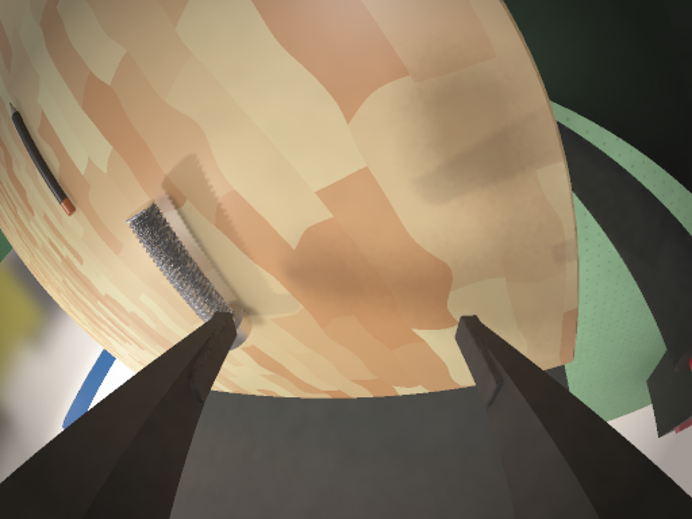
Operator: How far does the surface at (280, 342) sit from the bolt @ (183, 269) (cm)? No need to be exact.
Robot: 9 centimetres.
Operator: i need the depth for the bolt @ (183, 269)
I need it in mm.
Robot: 127 millimetres.
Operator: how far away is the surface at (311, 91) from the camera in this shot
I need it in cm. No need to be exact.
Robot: 8 centimetres.
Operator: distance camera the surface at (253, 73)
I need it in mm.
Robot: 74 millimetres.
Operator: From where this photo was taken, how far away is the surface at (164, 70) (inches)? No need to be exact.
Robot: 3 inches.
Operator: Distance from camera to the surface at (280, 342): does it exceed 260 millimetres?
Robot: No.
